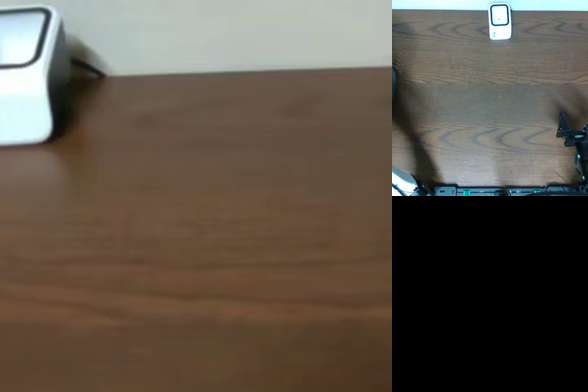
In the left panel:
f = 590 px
> Say the depth of the scanner at (8,75). Use millimeters.
About 474mm
> Say the depth of the point at (22,311). Use millimeters.
About 346mm
> Say the depth of the point at (321,290). Use millimeters.
About 336mm
> Say the depth of the point at (389,2). Use millimeters.
About 541mm
> Say the depth of the point at (276,354). Use millimeters.
About 302mm
> Say the depth of the point at (385,66). Use millimeters.
About 578mm
> Taking depth into account, what's the distance between the point at (321,290) and the point at (80,42) in millimeters?
About 386mm
